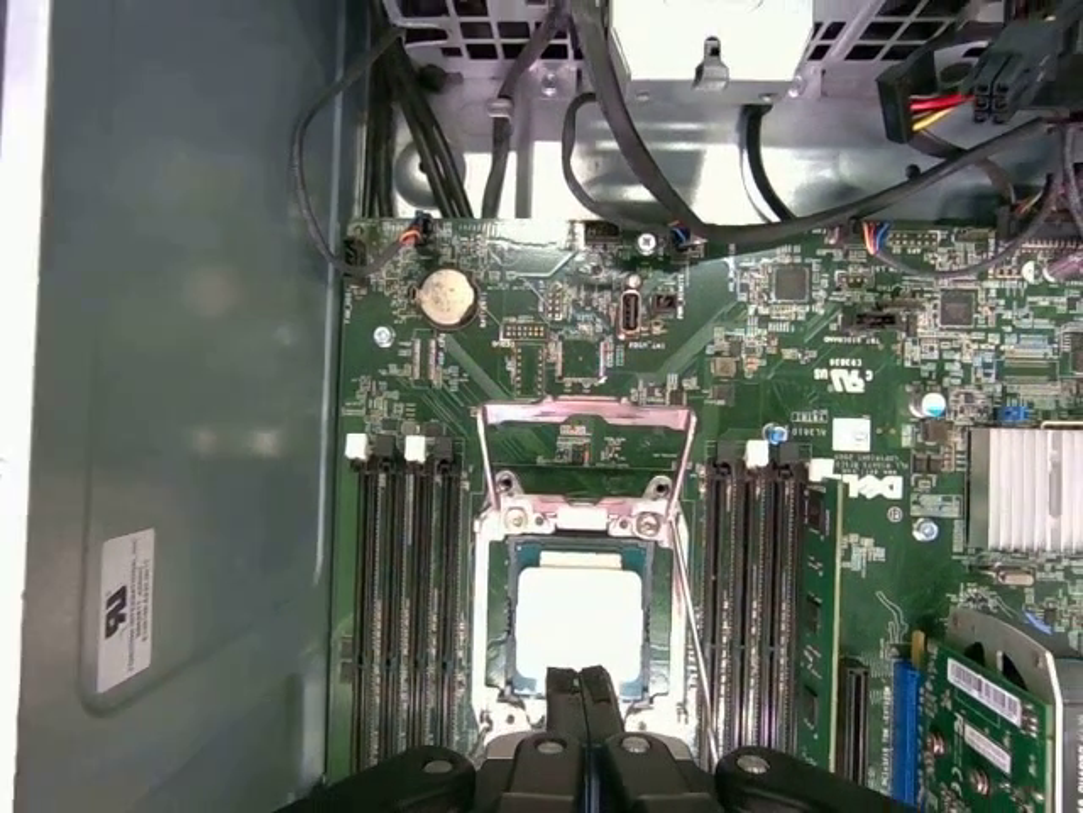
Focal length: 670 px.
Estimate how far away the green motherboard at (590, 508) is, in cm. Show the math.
True span ≈ 22.7 cm
Edge pixels: (336, 499), (977, 523)
Apparent span = sqrt((977 - 336)^2 + (523 - 499)^2) = 641 px
Distance from the camera = focal length * true span / apparent span = 670 * 22.7 / 641 = 23.7 cm
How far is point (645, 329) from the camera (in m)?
0.24
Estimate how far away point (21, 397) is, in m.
0.10
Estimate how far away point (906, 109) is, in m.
0.20
